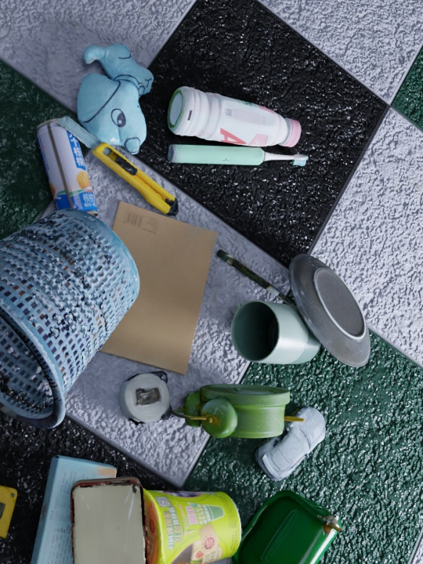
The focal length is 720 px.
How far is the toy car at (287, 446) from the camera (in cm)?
98.8
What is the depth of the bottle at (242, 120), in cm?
104.7
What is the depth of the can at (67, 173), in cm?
95.4
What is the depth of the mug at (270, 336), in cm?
98.4
